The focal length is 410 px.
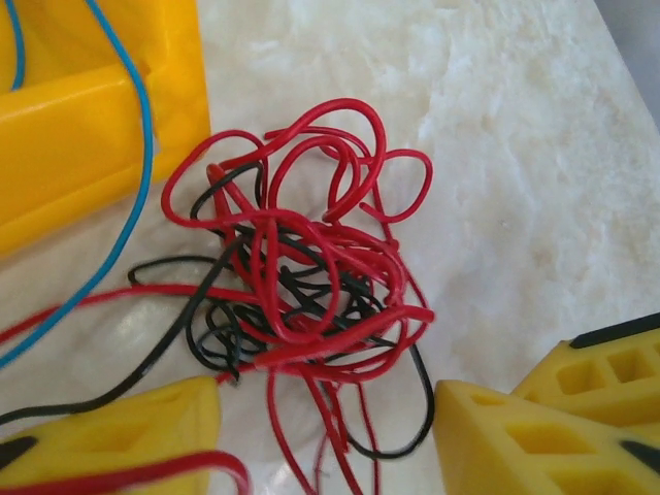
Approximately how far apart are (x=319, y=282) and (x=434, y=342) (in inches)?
2.67

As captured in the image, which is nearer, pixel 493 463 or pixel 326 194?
pixel 493 463

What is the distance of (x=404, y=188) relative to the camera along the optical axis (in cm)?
18.3

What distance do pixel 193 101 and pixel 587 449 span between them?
0.330 feet

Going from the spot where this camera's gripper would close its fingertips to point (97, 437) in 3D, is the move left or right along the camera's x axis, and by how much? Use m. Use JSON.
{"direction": "left", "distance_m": 0.039}

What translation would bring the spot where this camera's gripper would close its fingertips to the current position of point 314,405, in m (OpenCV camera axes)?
(-0.004, 0.019, 0.045)

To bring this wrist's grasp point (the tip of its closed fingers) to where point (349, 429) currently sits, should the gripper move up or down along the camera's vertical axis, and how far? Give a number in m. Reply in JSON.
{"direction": "down", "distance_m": 0.030}

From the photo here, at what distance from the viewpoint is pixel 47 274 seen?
0.344ft

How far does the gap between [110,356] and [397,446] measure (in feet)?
0.354

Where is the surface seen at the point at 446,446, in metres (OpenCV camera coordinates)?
(0.025, 0.039, 0.081)

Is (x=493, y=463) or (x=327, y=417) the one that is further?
(x=327, y=417)

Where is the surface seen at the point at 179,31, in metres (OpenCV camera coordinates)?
(-0.029, -0.044, 0.081)

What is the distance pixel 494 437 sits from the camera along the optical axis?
2.61 inches

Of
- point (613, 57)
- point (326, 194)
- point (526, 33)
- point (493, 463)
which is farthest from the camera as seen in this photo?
point (613, 57)

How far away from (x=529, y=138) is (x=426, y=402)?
180 mm

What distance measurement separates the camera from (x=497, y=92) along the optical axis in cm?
24.0

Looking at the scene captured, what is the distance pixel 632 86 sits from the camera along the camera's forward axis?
0.371 meters

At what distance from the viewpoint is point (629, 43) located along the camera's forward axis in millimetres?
383

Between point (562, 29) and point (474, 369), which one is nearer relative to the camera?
point (474, 369)

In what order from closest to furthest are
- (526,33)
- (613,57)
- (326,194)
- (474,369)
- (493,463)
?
1. (493,463)
2. (326,194)
3. (474,369)
4. (526,33)
5. (613,57)

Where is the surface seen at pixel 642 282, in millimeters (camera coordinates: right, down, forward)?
(243, 24, 304)

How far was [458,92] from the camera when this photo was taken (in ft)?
0.716

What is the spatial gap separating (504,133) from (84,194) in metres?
0.226

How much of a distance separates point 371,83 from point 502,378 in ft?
0.502

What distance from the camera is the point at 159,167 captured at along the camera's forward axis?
0.094 meters

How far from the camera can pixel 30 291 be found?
0.102 meters

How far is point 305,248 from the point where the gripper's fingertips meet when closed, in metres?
0.040
